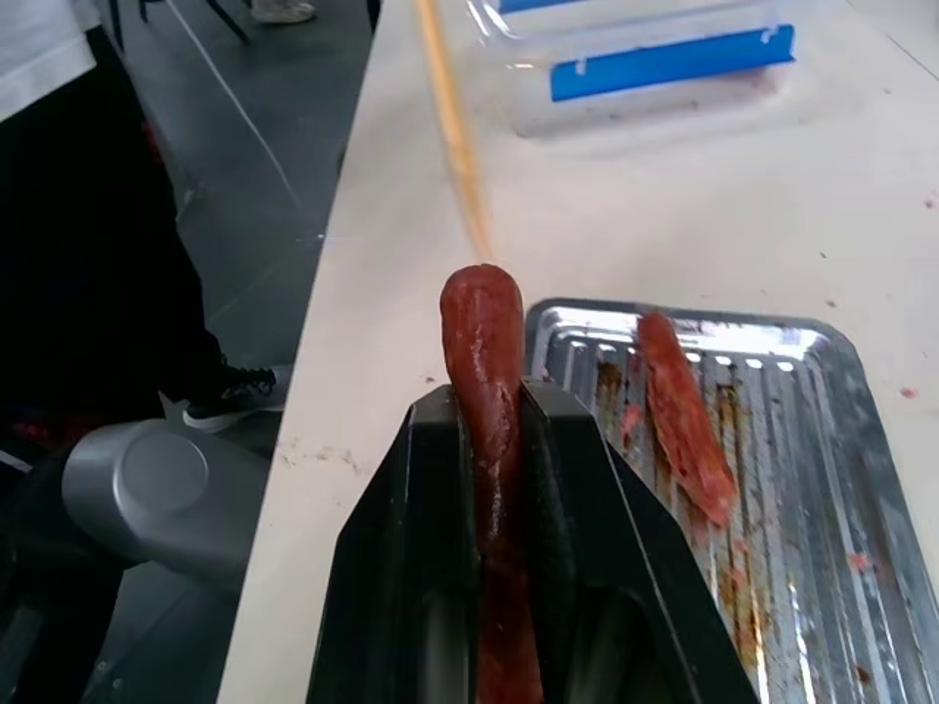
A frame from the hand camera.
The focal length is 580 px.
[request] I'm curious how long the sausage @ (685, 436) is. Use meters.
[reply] It comes to about 0.093 meters.
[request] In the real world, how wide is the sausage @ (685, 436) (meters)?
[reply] Around 0.020 meters across.
